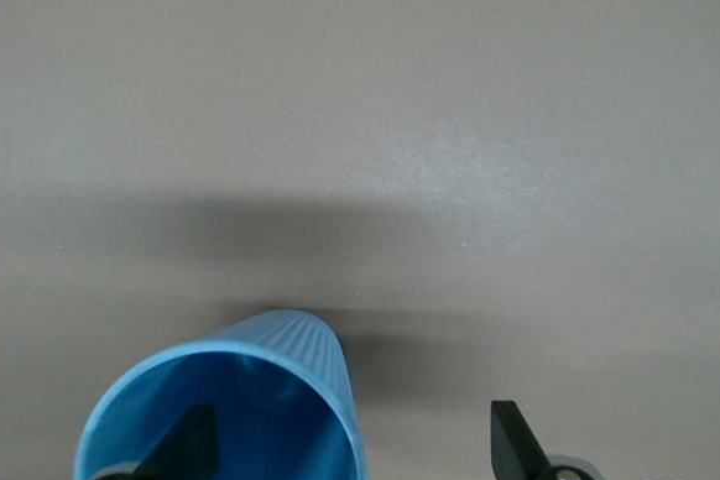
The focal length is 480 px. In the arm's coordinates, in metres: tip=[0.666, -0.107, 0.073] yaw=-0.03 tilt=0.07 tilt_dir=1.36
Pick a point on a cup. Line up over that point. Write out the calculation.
Cup: pixel (234, 422)
Going straight down, the gripper lands at: (353, 412)
Gap right in the picture ≈ -0.056 m
Gap up in the picture ≈ -0.025 m
Picture right, in the arm's axes = (cos(yaw), sin(yaw)) = (cos(-0.03), sin(-0.03)) = (1.000, -0.030)
Picture up, in the arm's axes = (-sin(yaw), cos(yaw)) = (0.030, 1.000)
Move = gap right · picture right + gap up · picture up = -0.056 · (1.000, -0.030) + (-0.025) · (0.030, 1.000) = (-0.057, -0.023) m
New position = tip + move = (0.666, -0.107) + (-0.057, -0.023) = (0.609, -0.130) m
Distance to move = √((-0.057)² + (-0.023)²) = 0.061 m
Lined up already (within 0.02 m)? 0.061 ≥ 0.02, so no
